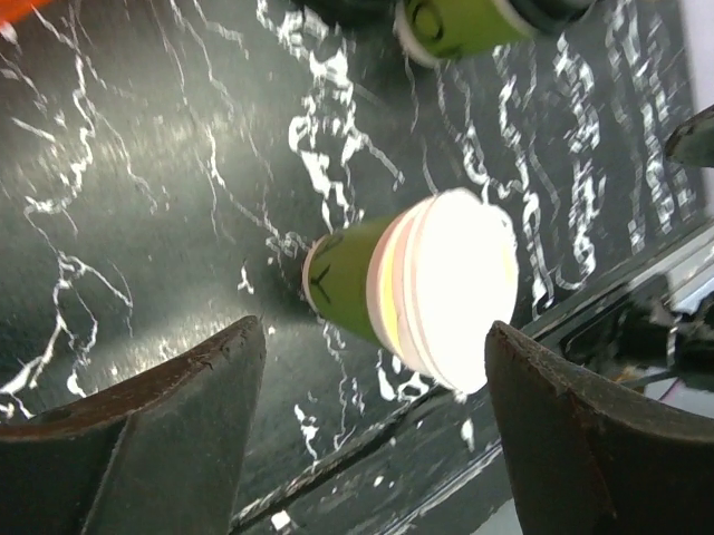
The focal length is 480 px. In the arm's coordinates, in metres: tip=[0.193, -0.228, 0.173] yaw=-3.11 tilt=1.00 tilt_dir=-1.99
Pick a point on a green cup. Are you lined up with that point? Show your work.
Green cup: pixel (446, 28)
Going straight down, the gripper lands at: (220, 298)
Offset right in the image: about 0.125 m
Offset up in the image: about 0.170 m
Image right, in the arm's axes = (cos(yaw), sin(yaw)) = (cos(-3.11), sin(-3.11)) = (-1.000, -0.032)
Image up, in the arm's axes = (-sin(yaw), cos(yaw)) = (0.032, -1.000)
Move = offset right * image right + offset up * image up = 0.125 * (-1.000, -0.032) + 0.170 * (0.032, -1.000) = (-0.120, -0.174) m
New position = tip + move = (0.193, -0.228) + (-0.120, -0.174) = (0.073, -0.402) m
Distance to move = sqrt((-0.120)^2 + (-0.174)^2) = 0.211 m
Lined up (within 0.02 m)? 0.211 >= 0.02, so no
